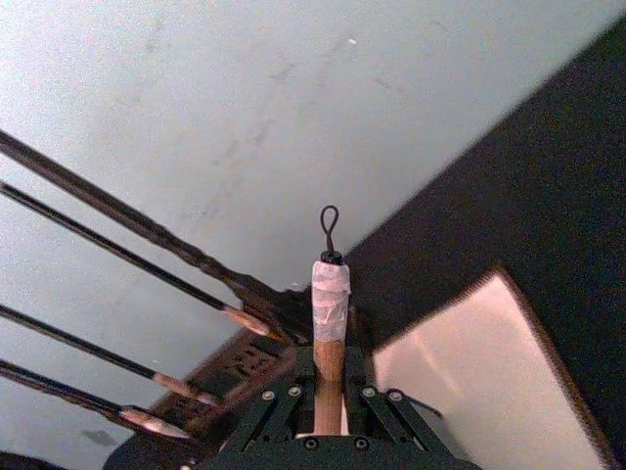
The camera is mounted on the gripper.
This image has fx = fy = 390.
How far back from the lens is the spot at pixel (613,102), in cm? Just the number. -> 27.2
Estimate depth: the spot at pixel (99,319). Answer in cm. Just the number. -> 56.0
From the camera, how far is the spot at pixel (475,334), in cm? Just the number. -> 26.0
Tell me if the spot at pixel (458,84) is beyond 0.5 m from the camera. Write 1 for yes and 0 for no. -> 0
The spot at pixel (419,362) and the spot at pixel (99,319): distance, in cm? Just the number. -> 47.7
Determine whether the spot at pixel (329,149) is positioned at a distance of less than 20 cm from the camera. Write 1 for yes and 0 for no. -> 0
